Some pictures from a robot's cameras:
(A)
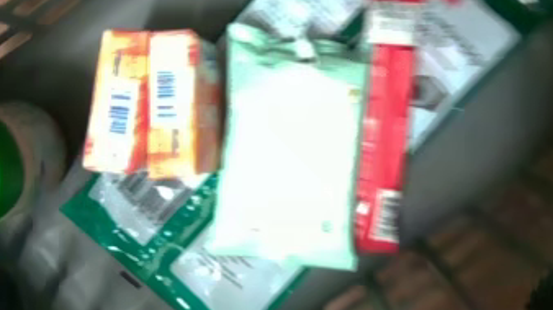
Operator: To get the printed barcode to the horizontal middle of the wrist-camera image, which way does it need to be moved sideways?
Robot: left
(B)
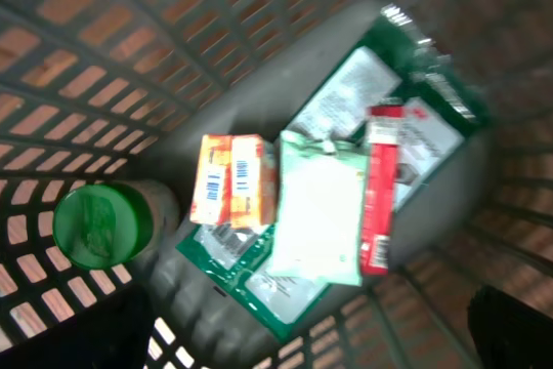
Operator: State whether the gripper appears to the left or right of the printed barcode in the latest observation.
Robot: left
